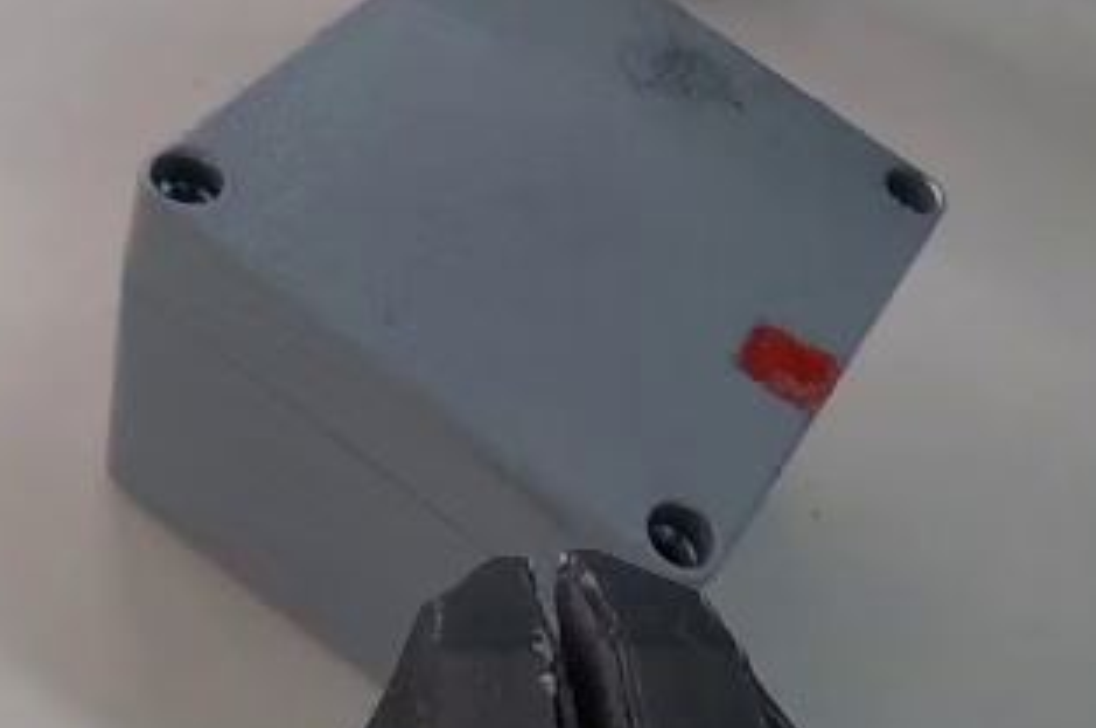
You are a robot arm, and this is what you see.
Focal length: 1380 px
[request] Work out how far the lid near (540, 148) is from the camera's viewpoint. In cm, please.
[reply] It's about 15.7cm away.
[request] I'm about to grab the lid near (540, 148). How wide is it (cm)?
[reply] Around 7.0cm across.
